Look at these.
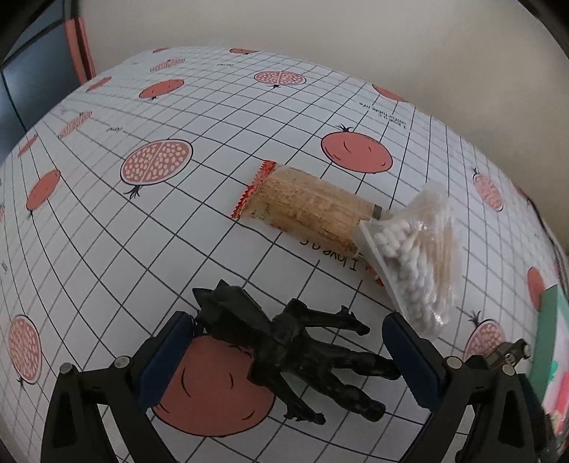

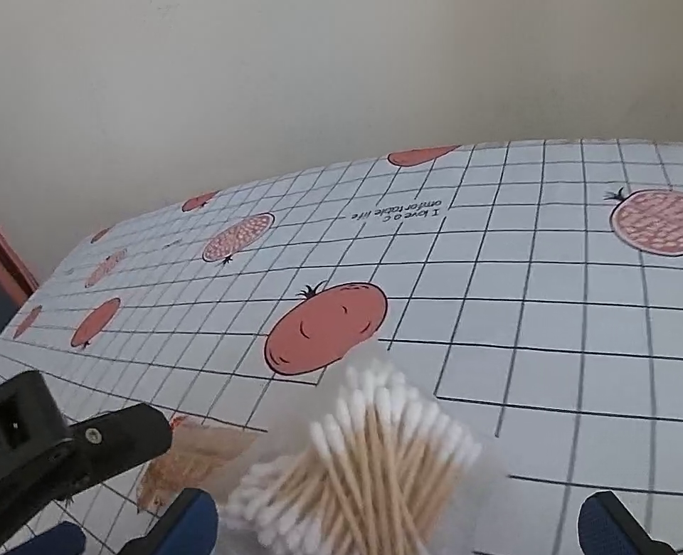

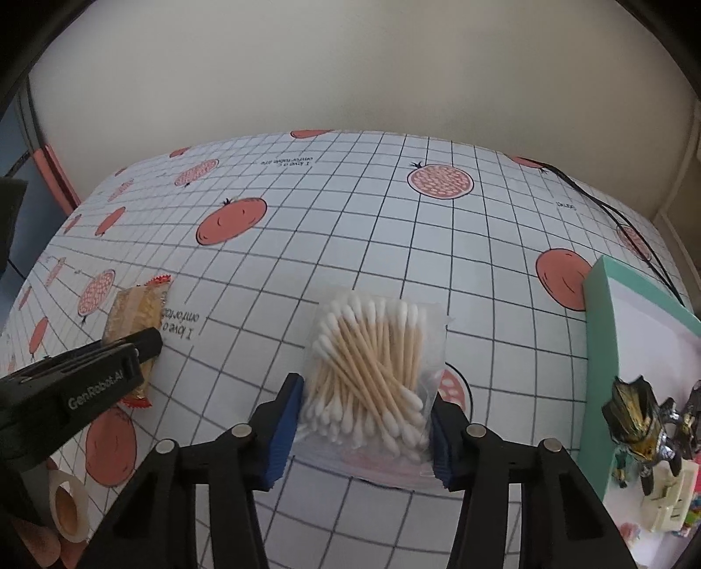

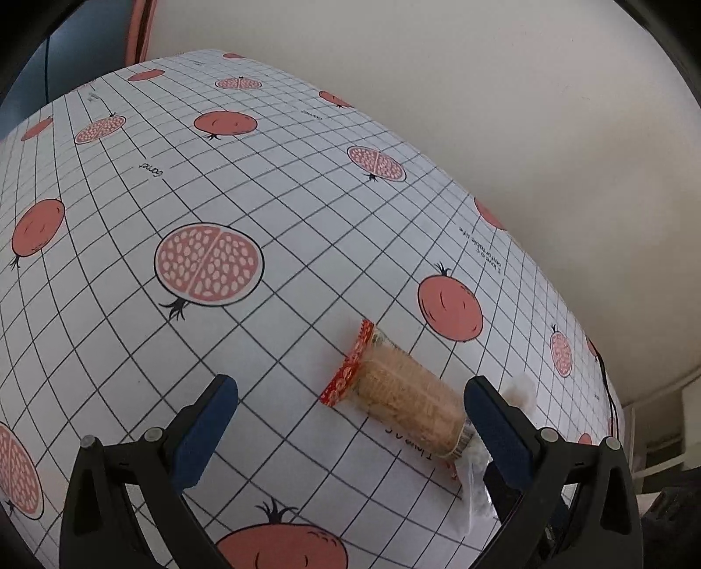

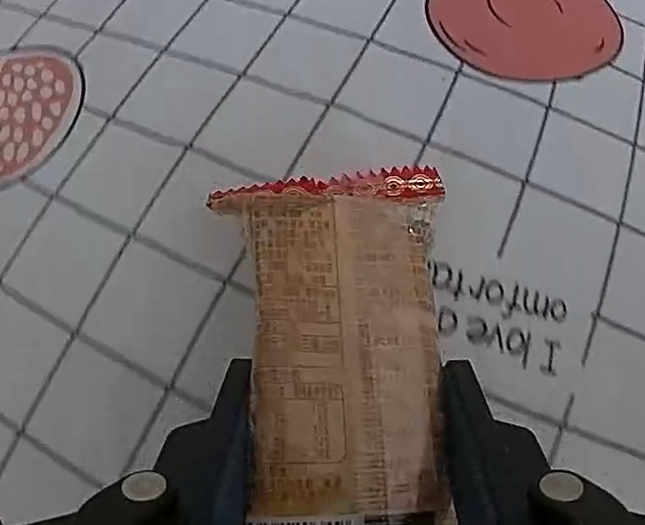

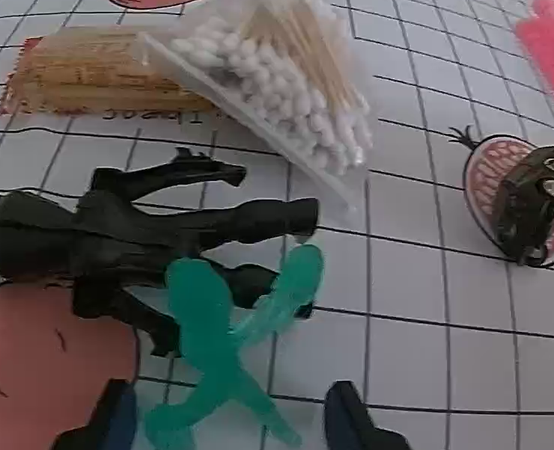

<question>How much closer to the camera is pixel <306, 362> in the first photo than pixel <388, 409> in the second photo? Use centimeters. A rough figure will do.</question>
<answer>4 cm</answer>
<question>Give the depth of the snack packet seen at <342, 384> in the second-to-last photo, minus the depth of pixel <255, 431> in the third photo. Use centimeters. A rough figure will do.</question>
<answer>3 cm</answer>
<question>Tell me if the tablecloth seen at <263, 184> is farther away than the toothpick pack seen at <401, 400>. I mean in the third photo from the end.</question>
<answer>yes</answer>
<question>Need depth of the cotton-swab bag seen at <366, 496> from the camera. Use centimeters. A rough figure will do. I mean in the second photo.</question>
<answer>11 cm</answer>
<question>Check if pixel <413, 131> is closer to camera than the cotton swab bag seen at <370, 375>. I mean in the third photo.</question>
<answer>no</answer>
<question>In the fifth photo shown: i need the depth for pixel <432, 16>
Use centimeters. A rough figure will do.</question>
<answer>18 cm</answer>
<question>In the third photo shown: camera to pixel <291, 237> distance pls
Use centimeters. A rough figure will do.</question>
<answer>19 cm</answer>
